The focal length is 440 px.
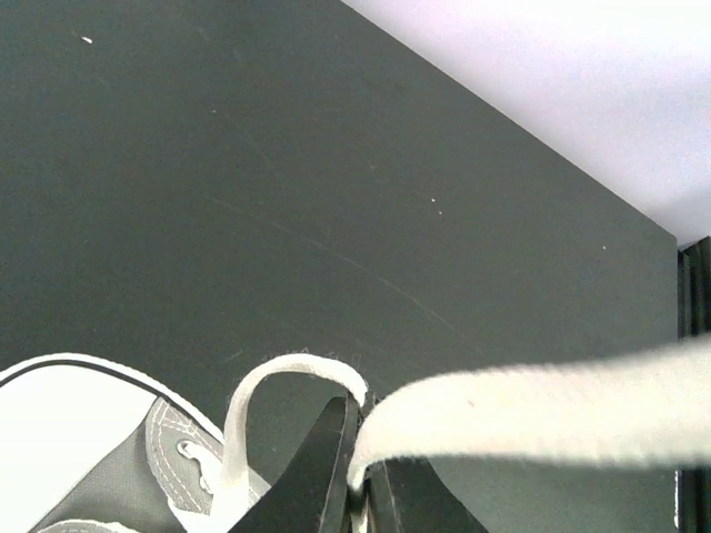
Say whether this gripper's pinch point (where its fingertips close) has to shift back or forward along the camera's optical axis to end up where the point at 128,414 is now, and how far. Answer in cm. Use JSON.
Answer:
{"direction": "forward", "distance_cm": 7.8}

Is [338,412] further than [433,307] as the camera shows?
No

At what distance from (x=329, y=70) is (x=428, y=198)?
0.573 feet

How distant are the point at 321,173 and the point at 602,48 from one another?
1.232 feet

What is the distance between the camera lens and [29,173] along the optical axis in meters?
0.26

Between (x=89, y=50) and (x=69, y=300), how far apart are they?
22.1cm

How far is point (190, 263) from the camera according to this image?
267 mm

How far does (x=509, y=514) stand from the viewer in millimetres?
256

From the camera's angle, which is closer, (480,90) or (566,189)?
(566,189)

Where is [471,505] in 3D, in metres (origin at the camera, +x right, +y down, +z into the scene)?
(0.067, 0.137, 0.250)

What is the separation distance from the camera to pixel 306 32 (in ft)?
1.53

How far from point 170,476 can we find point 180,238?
15.6 centimetres

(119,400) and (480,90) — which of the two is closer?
(119,400)

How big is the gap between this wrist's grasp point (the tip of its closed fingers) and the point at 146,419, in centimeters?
11.8

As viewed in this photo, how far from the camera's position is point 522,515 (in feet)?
0.85

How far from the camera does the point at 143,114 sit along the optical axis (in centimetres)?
31.8

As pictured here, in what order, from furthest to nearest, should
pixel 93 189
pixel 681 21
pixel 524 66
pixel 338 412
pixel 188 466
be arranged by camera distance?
pixel 524 66, pixel 681 21, pixel 93 189, pixel 188 466, pixel 338 412

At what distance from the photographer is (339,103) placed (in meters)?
0.42

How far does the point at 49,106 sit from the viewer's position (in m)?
0.29

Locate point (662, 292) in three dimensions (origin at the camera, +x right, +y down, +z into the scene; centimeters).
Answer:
(32.0, 2.4, 44.9)

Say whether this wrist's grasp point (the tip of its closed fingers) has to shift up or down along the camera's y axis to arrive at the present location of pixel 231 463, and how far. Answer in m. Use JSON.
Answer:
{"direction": "down", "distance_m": 0.045}

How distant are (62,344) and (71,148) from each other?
138 millimetres

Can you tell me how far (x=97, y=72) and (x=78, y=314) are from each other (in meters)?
0.20

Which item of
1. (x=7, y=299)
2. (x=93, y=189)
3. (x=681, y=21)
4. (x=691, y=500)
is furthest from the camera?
(x=681, y=21)

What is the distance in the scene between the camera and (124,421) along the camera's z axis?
0.17m

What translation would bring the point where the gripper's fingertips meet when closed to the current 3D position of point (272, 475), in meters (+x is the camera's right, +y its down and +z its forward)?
(-0.043, 0.072, 0.124)

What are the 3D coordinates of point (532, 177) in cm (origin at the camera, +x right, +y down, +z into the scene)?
(19.4, -10.1, 47.6)
